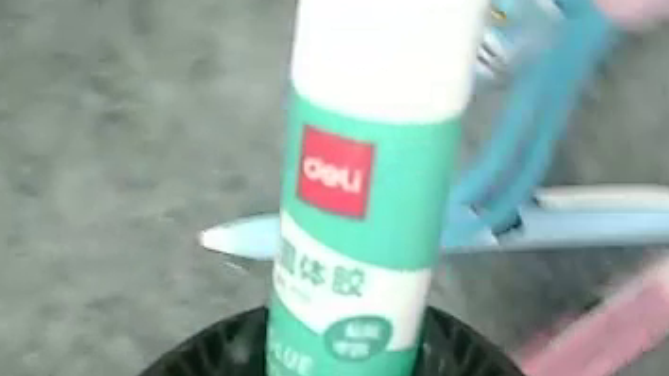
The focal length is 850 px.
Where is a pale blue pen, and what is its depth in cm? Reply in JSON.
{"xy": [600, 214], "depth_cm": 22.8}
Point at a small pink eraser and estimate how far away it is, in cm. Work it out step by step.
Location: (590, 346)
Edge pixels: (595, 306), (632, 361)
Size in the image = √((632 − 595)² + (361 − 306)²) = 66 px
Actual size ≈ 1.8 cm
Distance from the camera = focal length × actual size / size in the image = 850 × 1.8 / 66 = 23.2 cm
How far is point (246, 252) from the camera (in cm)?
21.8
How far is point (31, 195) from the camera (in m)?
0.209
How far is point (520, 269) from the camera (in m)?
0.233
